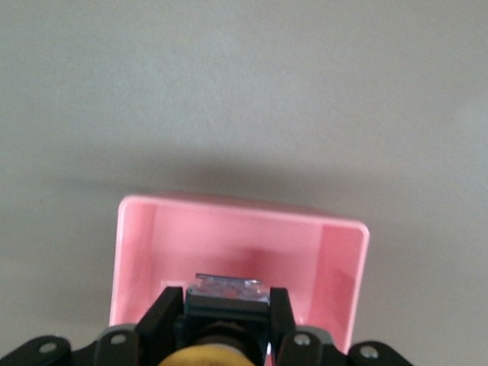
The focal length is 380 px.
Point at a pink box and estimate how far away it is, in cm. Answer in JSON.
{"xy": [174, 236], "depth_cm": 28.2}
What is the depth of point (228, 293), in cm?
15.4
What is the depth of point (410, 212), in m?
0.297
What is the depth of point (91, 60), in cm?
26.8
